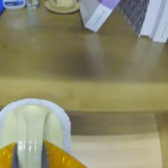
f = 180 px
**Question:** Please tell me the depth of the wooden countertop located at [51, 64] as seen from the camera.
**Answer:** The camera is 27.0 cm from the wooden countertop located at [51, 64].

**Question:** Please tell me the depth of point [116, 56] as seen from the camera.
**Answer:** The camera is 30.6 cm from point [116, 56].

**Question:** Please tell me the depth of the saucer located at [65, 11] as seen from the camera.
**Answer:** The camera is 38.1 cm from the saucer located at [65, 11].

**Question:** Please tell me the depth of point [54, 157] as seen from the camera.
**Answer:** The camera is 11.6 cm from point [54, 157].

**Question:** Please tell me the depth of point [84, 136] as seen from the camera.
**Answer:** The camera is 32.5 cm from point [84, 136].

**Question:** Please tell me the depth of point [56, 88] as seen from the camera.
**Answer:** The camera is 23.9 cm from point [56, 88].

